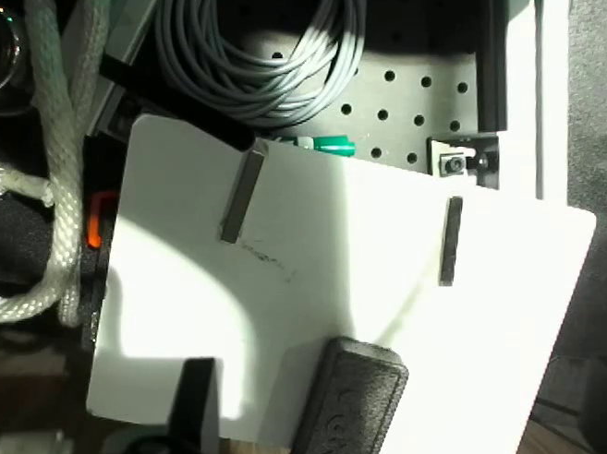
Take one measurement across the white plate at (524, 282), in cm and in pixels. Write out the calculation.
Actual size ≈ 30.2 cm
Opposite edges: (111, 262), (552, 349)
Size in pixels = √((552 − 111)² + (349 − 262)²) = 449 px
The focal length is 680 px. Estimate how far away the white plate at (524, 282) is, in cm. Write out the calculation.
Depth = focal length × actual size ÷ size in pixels = 680 × 30.2 ÷ 449 = 45.7 cm
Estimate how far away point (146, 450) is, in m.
0.111
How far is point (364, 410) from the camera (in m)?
0.438
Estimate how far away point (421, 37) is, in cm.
45.3
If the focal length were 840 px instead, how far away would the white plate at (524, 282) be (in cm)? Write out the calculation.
Depth = focal length × actual size ÷ size in pixels = 840 × 30.2 ÷ 449 = 56.5 cm
